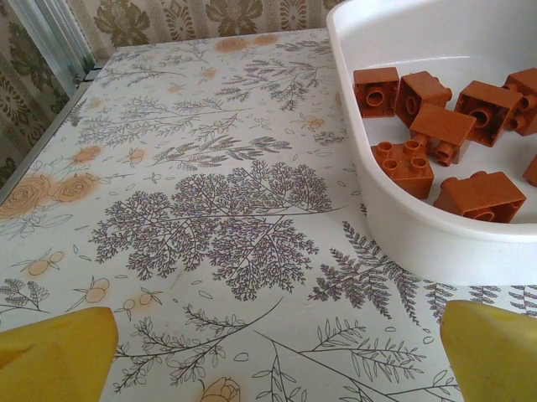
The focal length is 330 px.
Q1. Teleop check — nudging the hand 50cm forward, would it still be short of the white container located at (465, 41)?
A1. No

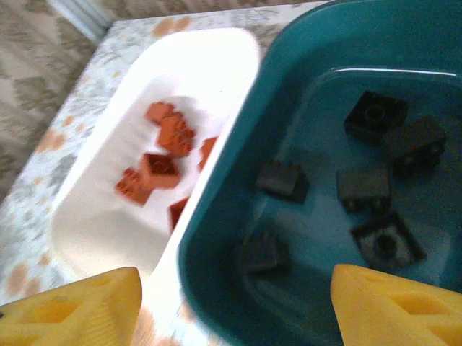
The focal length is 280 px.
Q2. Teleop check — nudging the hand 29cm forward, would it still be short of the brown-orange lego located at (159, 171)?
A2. No

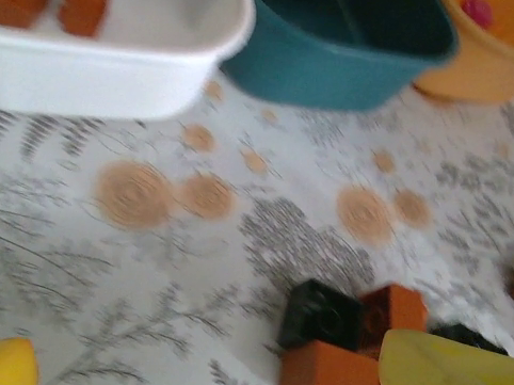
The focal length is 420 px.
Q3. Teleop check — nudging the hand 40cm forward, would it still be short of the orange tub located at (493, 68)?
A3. No

